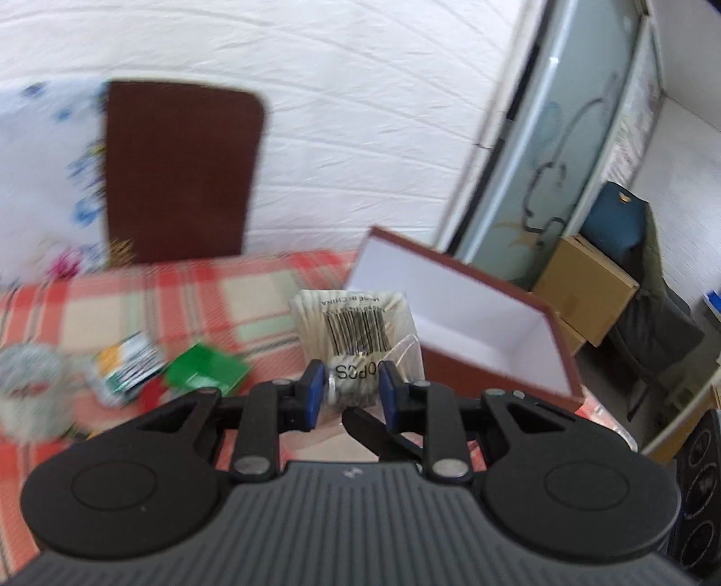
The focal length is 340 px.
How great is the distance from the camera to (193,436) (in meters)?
0.068

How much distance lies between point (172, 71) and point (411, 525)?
41.2 cm

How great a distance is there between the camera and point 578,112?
75.7 cm

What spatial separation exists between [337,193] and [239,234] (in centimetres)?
17.4

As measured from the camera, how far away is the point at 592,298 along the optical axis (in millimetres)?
985

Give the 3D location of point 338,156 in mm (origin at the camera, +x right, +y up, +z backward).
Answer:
(-18, 199, -477)

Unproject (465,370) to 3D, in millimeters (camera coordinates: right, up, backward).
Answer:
(94, -66, -259)

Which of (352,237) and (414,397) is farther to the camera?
(352,237)

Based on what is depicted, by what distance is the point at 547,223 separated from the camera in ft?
3.485

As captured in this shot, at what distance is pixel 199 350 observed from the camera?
278 millimetres

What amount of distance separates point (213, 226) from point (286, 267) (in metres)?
0.112

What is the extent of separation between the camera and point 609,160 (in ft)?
3.423

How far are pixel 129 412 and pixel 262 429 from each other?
23.2 cm

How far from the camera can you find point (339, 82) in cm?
39.7

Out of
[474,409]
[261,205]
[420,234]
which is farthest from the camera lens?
[420,234]

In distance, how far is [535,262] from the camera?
1201mm

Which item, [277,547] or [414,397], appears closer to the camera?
[277,547]

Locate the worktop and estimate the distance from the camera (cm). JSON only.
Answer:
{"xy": [135, 293], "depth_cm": 32.0}

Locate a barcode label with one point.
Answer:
(358, 331)
